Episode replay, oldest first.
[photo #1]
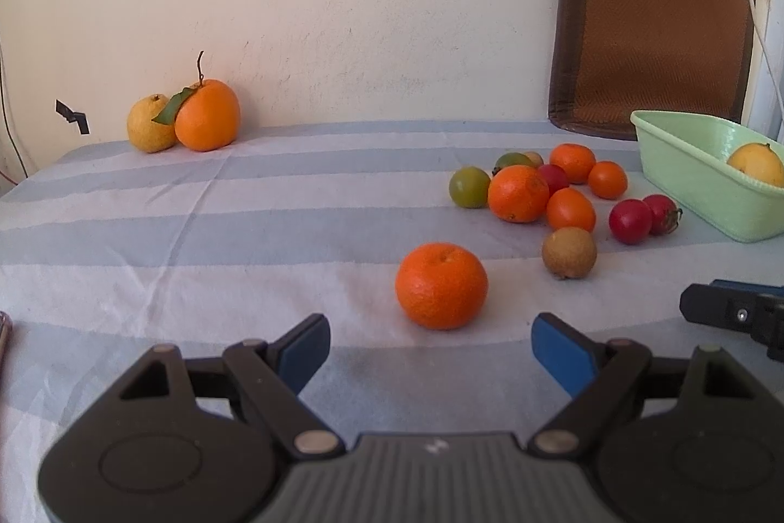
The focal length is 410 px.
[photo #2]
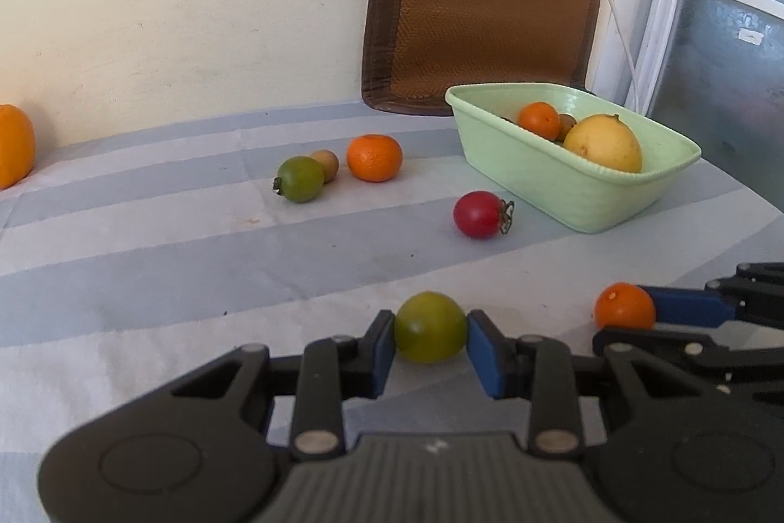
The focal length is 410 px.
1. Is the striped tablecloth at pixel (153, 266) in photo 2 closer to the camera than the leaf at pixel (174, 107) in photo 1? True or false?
True
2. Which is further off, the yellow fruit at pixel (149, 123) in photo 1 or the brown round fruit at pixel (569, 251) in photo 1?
yellow fruit
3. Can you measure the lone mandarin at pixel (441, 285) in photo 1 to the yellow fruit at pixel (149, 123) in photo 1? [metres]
0.40
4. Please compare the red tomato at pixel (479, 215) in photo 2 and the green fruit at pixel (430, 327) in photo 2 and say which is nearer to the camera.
green fruit
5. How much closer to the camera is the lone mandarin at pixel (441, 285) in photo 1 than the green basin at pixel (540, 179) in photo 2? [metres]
0.08
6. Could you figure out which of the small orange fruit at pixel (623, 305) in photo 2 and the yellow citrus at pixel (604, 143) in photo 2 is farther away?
yellow citrus
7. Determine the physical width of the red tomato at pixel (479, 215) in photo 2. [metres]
0.03
